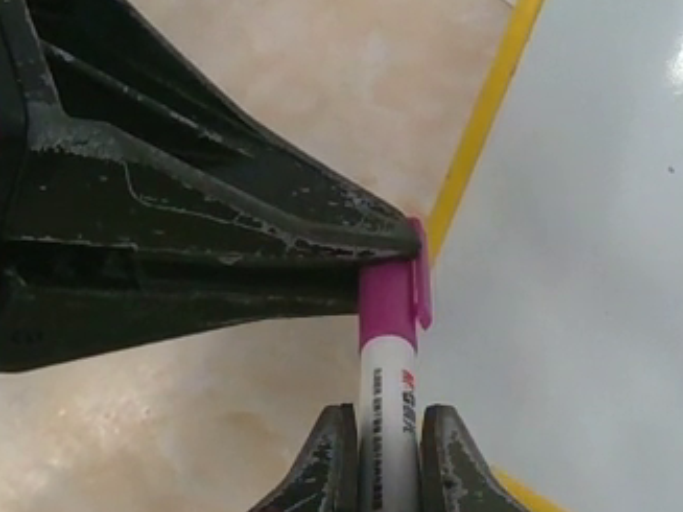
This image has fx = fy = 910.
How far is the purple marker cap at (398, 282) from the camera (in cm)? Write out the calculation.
Real size ≈ 1.4 cm
Edge pixels: (360, 282), (429, 282)
Size in pixels = 429 − 360 = 69 px
Distance from the camera = focal length × real size / size in pixels = 910 × 1.4 / 69 = 18.5 cm
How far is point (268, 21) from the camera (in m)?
0.349
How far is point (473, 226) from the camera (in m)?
0.237
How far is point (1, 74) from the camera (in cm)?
12.3
